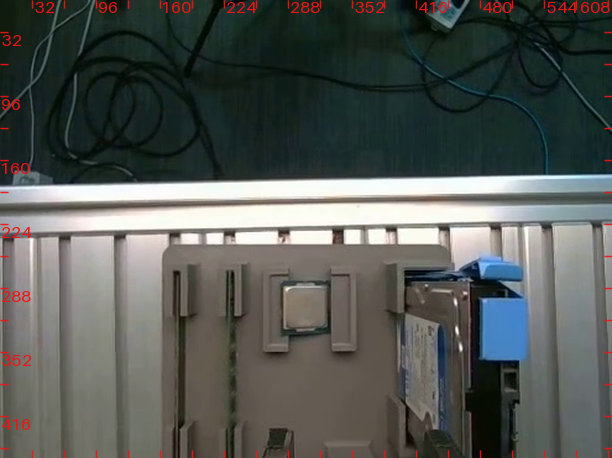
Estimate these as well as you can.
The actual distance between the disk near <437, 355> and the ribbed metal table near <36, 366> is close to 285 mm.
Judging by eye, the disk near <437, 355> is 244 mm from the camera.
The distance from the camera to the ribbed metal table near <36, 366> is 353 mm.
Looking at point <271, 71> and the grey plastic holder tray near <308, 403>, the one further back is point <271, 71>.
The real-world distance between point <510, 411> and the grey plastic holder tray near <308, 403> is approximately 172 mm.
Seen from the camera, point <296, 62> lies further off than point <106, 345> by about 900 mm.
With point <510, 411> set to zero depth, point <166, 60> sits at 1064 mm.
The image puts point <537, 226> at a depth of 363 mm.
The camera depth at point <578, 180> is 364 mm.
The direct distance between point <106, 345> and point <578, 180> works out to 373 mm.
